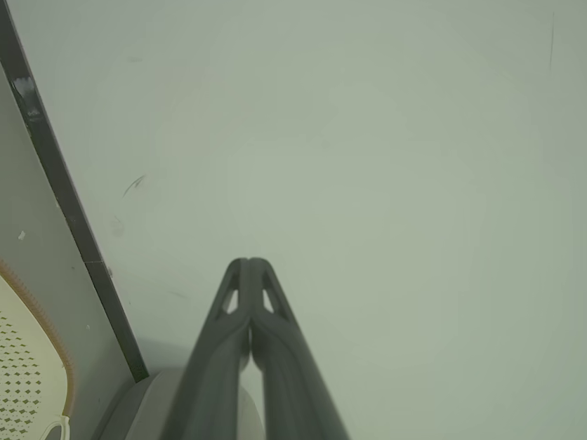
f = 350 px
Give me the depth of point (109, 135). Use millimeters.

It's roughly 566mm from the lens.

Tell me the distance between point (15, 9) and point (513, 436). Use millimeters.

My estimate is 1333mm.

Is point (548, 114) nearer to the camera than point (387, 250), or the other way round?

Point (548, 114).

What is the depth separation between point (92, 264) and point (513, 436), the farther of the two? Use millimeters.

Depth difference is 168mm.

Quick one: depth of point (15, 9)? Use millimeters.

I'd estimate 475mm.

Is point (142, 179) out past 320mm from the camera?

yep

